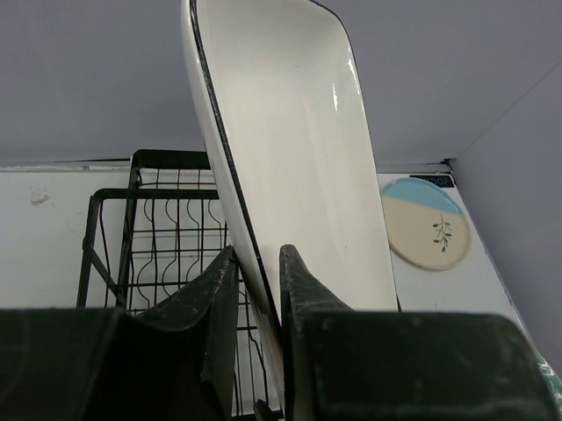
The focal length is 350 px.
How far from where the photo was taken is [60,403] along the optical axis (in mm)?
35

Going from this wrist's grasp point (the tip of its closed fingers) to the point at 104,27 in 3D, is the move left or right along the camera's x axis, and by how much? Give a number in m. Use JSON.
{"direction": "left", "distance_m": 0.208}

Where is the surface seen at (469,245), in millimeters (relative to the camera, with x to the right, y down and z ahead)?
(398, 64, 698)

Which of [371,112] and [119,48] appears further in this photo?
[371,112]

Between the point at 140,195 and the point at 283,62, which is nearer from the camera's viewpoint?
the point at 283,62

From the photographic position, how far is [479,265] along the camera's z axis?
2.249ft

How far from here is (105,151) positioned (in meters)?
0.621

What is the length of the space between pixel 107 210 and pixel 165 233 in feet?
0.360

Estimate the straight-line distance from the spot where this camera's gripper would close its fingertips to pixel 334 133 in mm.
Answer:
114

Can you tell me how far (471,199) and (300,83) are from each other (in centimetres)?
72.8

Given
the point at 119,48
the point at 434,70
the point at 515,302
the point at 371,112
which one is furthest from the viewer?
the point at 515,302

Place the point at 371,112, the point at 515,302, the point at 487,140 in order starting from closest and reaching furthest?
the point at 371,112 → the point at 515,302 → the point at 487,140

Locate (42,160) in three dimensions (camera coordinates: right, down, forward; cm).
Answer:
(-41.1, -9.6, 60.6)

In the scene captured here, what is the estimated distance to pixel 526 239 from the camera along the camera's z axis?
26.38 inches

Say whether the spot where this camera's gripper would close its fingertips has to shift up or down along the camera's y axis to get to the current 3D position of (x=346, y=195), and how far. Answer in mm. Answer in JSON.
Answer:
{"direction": "up", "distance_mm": 30}

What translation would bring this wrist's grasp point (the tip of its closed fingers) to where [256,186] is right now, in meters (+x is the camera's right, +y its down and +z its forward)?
(-0.005, -0.032, 0.046)

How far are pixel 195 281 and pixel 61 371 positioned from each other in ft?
0.219

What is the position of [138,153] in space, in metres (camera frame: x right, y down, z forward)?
(-0.223, -0.100, 0.562)

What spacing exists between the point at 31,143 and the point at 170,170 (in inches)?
9.02

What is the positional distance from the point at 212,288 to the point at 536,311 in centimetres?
78.0

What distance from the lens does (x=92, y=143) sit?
598 millimetres

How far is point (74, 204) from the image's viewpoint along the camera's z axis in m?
0.568

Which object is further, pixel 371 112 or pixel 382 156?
pixel 382 156

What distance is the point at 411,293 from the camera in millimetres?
621

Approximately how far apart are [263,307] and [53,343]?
0.103m

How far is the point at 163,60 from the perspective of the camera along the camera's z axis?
0.479 meters

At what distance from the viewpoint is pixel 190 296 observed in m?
0.091
